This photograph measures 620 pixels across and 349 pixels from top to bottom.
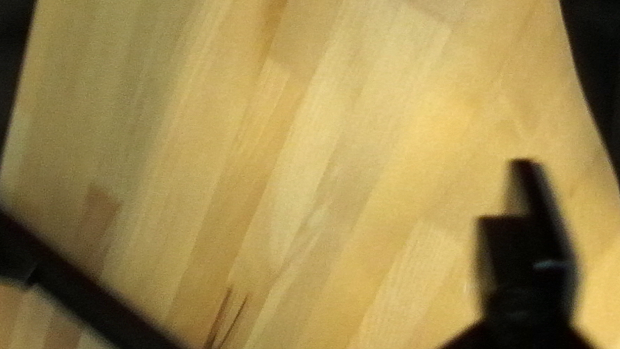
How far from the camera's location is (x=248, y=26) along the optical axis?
393mm

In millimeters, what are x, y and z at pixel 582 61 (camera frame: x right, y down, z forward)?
(117, -48, 303)

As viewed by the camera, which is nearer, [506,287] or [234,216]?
[506,287]

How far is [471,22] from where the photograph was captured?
33.0cm

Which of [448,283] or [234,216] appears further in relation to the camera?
[234,216]

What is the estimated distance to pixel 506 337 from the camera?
0.105 meters

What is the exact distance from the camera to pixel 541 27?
12.37 inches

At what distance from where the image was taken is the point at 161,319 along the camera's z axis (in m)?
0.492

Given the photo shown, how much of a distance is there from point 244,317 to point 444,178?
166 mm

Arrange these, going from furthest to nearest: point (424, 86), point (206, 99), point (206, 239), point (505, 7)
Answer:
point (206, 239), point (206, 99), point (424, 86), point (505, 7)

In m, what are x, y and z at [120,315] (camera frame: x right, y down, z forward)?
(-0.121, 0.091, 0.491)

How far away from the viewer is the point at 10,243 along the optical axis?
51.3cm

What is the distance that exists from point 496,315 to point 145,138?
0.369 m

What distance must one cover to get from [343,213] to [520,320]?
0.290m

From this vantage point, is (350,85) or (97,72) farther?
(97,72)

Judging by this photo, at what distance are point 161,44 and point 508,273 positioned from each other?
0.339 m

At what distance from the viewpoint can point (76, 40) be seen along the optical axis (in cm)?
45.8

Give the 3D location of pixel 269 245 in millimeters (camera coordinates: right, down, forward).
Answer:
(-22, 41, 429)

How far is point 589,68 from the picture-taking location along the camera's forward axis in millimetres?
302

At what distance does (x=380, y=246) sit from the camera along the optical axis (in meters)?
0.391

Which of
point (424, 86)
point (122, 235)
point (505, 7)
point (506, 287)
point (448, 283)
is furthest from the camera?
point (122, 235)

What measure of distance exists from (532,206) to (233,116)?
0.301 metres

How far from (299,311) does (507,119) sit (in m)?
0.173
